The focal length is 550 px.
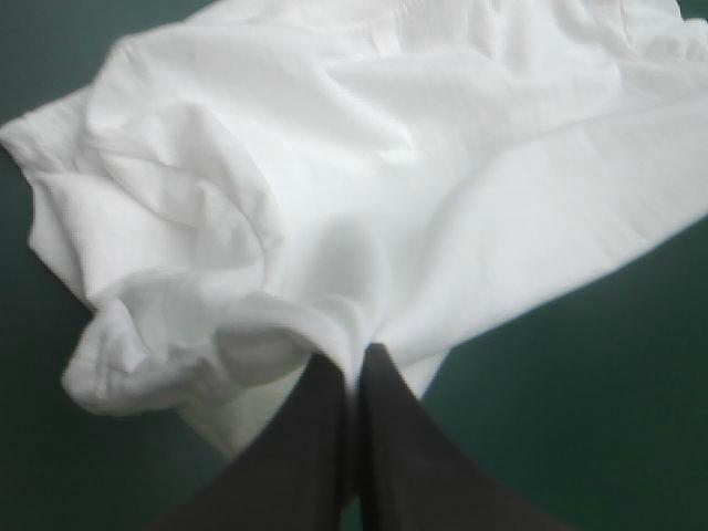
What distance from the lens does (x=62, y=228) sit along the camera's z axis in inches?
9.51

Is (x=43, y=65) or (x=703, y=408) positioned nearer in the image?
(x=43, y=65)

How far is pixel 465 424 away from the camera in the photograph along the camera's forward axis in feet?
1.040

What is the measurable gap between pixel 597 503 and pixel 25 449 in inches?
12.80

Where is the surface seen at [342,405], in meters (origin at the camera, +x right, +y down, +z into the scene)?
(-0.001, 0.029, 0.095)

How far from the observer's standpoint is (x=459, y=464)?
7.3 cm

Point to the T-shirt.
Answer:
[365, 176]

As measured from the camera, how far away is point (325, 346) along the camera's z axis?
11.0 centimetres

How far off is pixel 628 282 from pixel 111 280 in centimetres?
32.5

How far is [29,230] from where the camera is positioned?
24.7cm

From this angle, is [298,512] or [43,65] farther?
[43,65]

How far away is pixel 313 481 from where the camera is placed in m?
0.069

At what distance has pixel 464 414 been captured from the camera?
0.317 meters

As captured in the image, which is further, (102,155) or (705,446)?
(705,446)

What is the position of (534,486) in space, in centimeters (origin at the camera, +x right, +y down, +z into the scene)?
(11.1, 14.9, 33.1)

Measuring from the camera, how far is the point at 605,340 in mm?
364

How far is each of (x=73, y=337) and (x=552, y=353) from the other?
27.2 centimetres

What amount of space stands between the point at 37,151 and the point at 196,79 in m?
0.076
